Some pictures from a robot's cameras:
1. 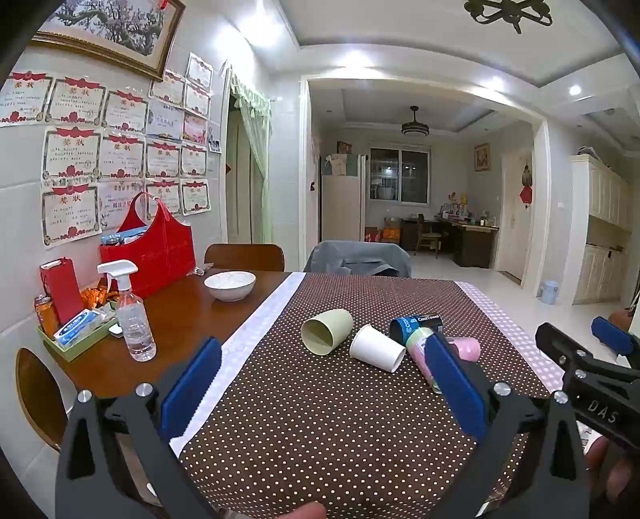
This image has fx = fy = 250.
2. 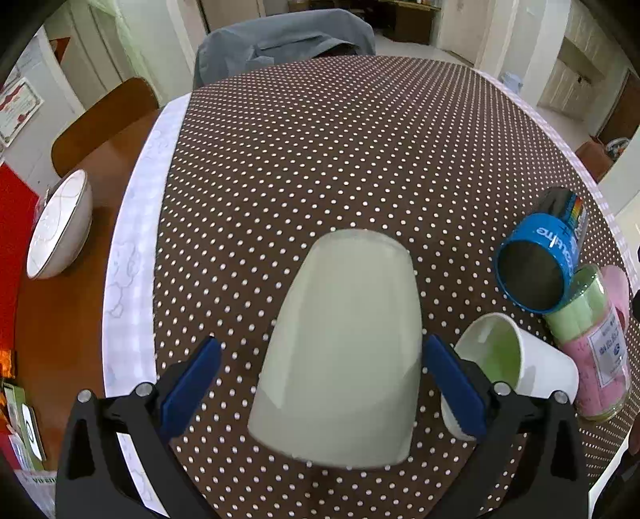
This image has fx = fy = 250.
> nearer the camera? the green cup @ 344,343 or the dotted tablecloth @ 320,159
green cup
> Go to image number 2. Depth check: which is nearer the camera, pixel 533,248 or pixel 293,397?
pixel 293,397
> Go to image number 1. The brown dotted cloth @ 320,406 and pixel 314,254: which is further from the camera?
pixel 314,254
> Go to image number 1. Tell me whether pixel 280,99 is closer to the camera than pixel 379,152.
Yes.
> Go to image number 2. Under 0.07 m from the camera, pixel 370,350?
No.
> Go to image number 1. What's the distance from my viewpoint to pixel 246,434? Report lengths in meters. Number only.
0.27
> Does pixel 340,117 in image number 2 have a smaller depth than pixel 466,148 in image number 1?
Yes.
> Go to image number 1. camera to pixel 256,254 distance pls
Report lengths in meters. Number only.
1.17
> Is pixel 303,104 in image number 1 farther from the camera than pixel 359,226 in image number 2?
Yes.
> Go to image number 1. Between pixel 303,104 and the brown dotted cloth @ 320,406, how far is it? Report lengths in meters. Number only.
2.74
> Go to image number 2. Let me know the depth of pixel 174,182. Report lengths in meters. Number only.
0.23
